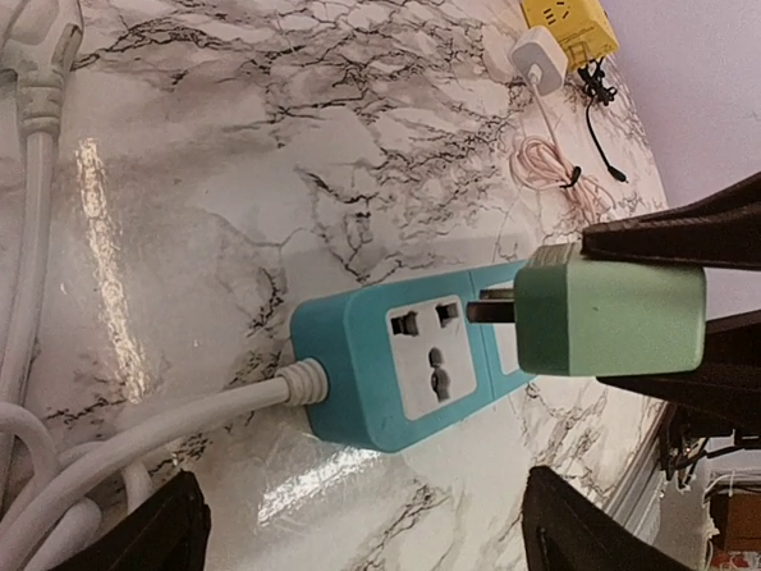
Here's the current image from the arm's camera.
**Question:** If you scatter-plot the objects' pixel coordinates on matplotlib's default y-up axes without inverting them, which of the yellow cube located at (x=563, y=7) or the teal plastic two-socket power strip is plotted lower?
**Answer:** The yellow cube

**Question:** Starting at the yellow cube located at (x=563, y=7) and applying the offset to the teal plastic two-socket power strip twice, on which side of the teal plastic two-socket power strip do you land, left or right?
**Answer:** Left

**Question:** Scanning the image left to right, which of the teal plastic two-socket power strip or the yellow cube located at (x=563, y=7) would the arm reach last?
**Answer:** The yellow cube

**Question:** If this photo were turned upside down, which would then appear lower in it: the teal plastic two-socket power strip or the yellow cube located at (x=563, y=7)?
**Answer:** The yellow cube

**Question:** If a depth cutoff kept only the closer of the yellow cube located at (x=563, y=7) and the teal plastic two-socket power strip, would the yellow cube located at (x=563, y=7) be kept?
**Answer:** No

**Question:** Suppose we store range-from-camera for the teal plastic two-socket power strip and the yellow cube located at (x=563, y=7). Which gets the maximum of the two ranges, the teal plastic two-socket power strip or the yellow cube located at (x=563, y=7)?
**Answer:** The yellow cube

